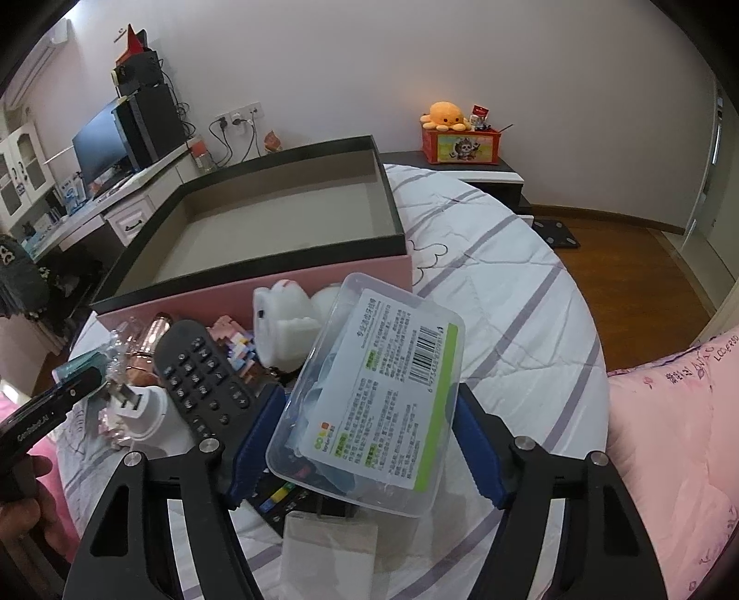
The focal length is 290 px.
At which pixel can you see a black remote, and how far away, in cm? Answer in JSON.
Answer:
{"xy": [203, 374], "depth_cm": 14.2}

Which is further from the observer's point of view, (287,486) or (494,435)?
(287,486)

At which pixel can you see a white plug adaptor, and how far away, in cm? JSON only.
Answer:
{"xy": [143, 411], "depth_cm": 11.1}

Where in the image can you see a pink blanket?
[670, 416]

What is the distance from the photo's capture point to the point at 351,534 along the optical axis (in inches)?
3.61

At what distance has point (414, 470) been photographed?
0.087 meters

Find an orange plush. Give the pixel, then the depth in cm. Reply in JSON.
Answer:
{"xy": [446, 116], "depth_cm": 91.8}

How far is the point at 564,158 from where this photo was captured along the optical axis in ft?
3.759

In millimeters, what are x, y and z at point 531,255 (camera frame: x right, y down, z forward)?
(145, -53, 213)

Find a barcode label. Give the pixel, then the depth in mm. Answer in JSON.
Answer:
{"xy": [370, 393], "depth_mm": 100}

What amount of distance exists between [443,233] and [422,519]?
221 millimetres

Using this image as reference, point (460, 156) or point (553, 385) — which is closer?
point (553, 385)

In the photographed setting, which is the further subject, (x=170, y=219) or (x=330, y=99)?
(x=330, y=99)

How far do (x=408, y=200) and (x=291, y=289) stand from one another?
0.196 metres

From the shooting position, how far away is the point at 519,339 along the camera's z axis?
0.164 m

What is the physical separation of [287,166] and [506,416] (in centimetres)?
36.0

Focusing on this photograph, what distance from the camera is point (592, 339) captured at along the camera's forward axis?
15.6 centimetres

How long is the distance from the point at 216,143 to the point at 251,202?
4.045 feet

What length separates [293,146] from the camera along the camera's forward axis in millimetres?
1196

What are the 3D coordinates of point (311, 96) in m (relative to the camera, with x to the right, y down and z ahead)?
(-0.241, -1.007, 1.001)

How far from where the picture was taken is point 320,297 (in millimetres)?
154

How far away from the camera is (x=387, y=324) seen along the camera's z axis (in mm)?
118

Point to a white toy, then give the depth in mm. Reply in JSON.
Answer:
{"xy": [287, 323], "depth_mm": 134}
